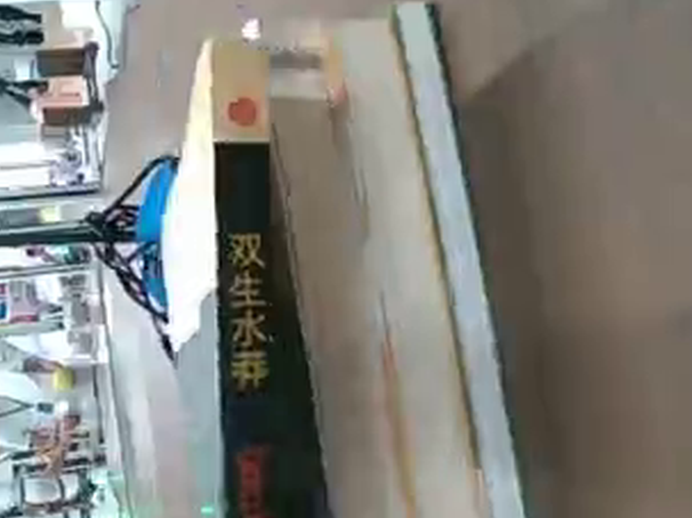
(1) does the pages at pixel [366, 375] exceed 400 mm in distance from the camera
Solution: no
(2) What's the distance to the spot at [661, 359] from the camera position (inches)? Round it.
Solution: ~6 in
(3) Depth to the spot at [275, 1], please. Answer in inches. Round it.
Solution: ~14 in
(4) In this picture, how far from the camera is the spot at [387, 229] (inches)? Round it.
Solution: ~8 in
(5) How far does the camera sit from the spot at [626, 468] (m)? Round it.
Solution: ~0.16 m
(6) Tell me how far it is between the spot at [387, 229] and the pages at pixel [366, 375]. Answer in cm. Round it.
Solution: ~3 cm
